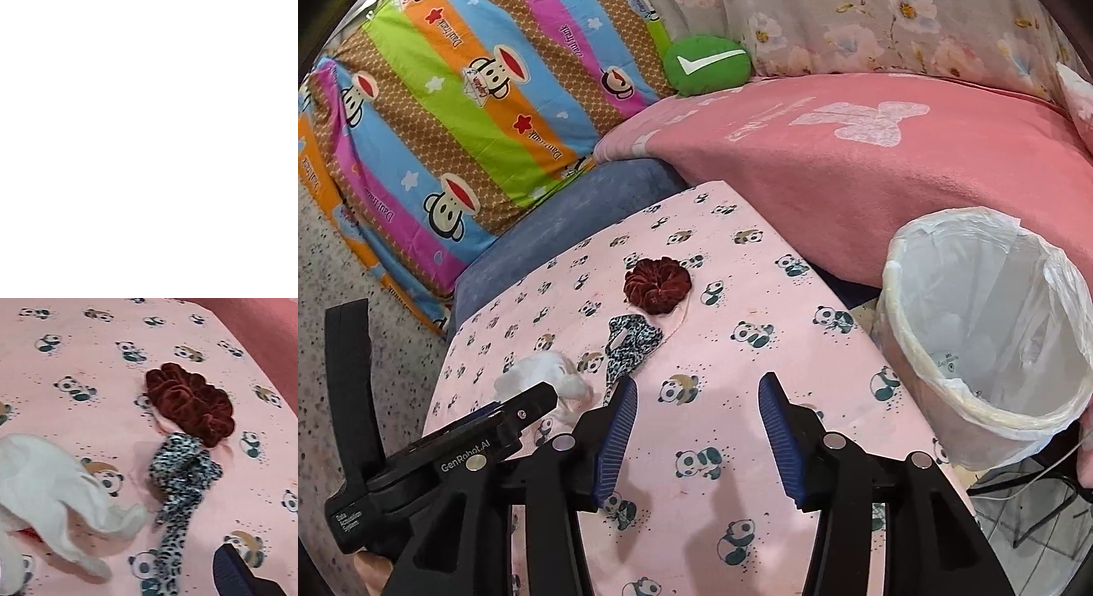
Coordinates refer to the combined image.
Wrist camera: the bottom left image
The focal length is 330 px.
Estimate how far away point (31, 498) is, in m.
0.175
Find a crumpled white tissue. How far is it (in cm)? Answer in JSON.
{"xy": [40, 502], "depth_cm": 17.7}
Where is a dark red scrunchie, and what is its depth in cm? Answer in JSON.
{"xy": [193, 400], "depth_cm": 24.3}
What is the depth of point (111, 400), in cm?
27.2
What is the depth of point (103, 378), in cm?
28.8
